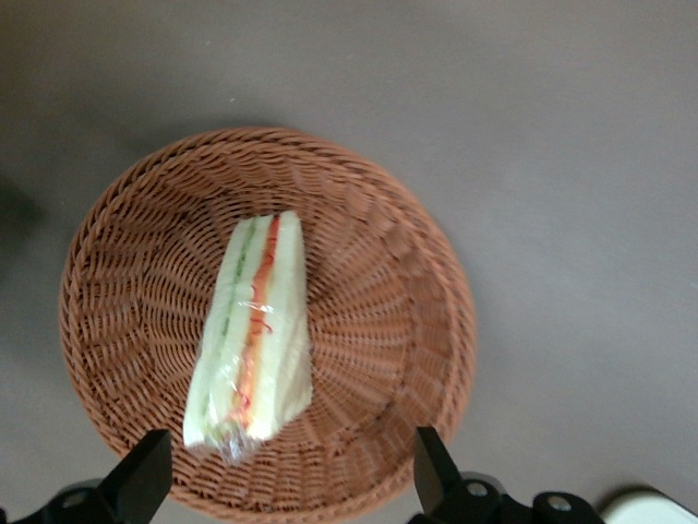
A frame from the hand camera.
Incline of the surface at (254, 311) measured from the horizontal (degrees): 41
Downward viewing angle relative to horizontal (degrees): 78
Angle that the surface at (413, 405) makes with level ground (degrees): 58
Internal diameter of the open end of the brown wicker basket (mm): 270
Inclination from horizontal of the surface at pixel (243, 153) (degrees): 61
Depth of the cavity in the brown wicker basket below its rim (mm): 43
